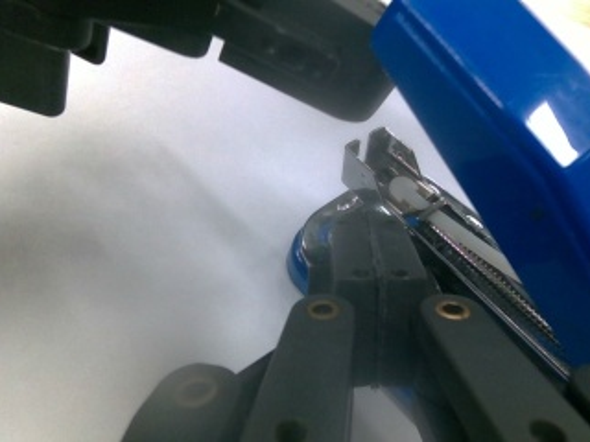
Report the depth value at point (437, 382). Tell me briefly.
Roughly 61 mm from the viewpoint.

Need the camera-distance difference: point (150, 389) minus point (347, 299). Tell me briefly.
38 mm more distance.

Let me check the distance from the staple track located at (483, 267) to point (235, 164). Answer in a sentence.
They're about 106 mm apart.

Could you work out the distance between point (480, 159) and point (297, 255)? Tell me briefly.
68 mm

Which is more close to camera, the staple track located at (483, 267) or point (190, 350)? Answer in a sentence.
I'd say the staple track located at (483, 267).

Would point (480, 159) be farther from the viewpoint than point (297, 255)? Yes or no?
No.

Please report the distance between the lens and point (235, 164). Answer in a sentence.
I'd estimate 162 mm.

